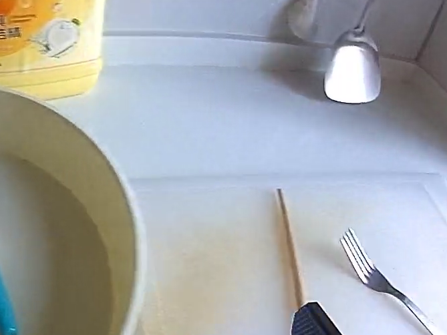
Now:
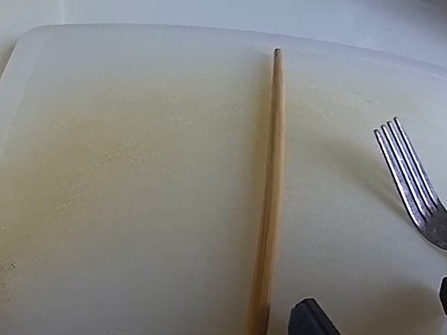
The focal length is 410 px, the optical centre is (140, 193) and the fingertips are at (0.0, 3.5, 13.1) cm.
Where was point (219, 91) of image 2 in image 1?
[252, 224]
